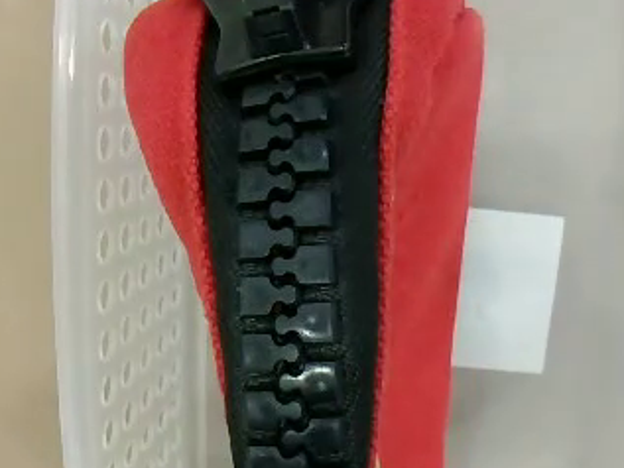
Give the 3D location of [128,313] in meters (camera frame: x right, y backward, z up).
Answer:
(-0.047, -0.180, -0.020)

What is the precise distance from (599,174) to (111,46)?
0.473ft

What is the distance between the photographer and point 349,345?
0.094 meters

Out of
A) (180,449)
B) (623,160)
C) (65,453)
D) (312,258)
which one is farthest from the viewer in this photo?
(180,449)

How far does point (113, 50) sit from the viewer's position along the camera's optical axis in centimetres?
15.7

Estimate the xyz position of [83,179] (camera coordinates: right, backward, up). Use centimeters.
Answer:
(-5.0, -15.1, 1.2)

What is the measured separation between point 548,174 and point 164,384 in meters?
0.132

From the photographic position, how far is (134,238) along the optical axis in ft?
0.595

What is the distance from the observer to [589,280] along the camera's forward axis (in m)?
0.211

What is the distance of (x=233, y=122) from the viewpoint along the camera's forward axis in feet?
0.337

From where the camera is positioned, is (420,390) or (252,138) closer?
(252,138)

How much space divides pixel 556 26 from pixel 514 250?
0.227ft

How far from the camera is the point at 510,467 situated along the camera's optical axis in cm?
22.3

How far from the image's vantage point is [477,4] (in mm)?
201

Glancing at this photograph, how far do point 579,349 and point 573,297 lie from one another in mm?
17

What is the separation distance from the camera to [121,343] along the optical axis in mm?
175

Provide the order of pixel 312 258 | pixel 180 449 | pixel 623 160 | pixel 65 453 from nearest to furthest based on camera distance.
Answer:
pixel 312 258 → pixel 65 453 → pixel 623 160 → pixel 180 449

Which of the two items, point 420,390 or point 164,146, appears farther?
point 420,390

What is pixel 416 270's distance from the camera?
0.143 metres

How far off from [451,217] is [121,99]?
0.081 metres

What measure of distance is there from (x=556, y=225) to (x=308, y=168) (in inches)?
5.38

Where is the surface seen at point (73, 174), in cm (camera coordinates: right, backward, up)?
(-5.1, -14.8, 1.3)

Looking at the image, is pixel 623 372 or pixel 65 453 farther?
pixel 623 372
